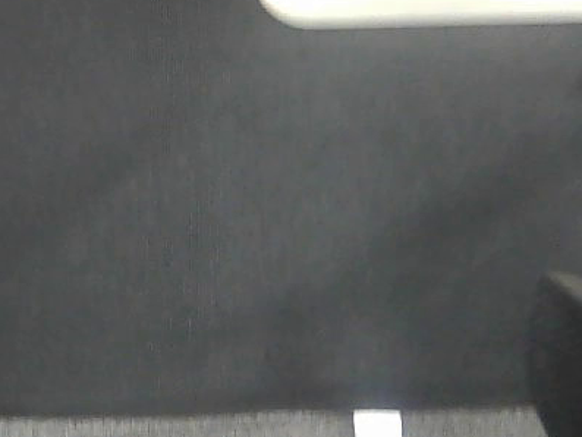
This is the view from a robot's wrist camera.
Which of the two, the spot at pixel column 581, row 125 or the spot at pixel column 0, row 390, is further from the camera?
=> the spot at pixel column 581, row 125
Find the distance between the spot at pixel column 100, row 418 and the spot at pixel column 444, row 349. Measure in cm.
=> 15.5 centimeters
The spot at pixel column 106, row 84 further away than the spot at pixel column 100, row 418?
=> yes
